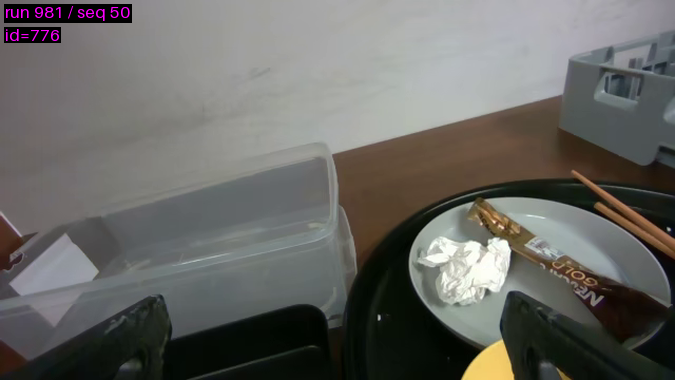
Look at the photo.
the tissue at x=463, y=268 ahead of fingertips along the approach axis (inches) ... 6
